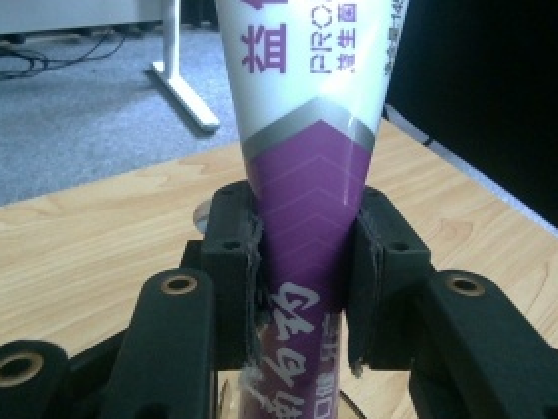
**distance from camera to point x=153, y=322?**
From the viewpoint of this photo, point x=153, y=322 is 63 mm away.

**If you measured straight from point x=445, y=356 to point x=193, y=175 with a ruler, what would you get?**
Point x=445, y=356 and point x=193, y=175 sit about 327 mm from each other.

**Is there a white-and-purple tube in this image?**
Yes.

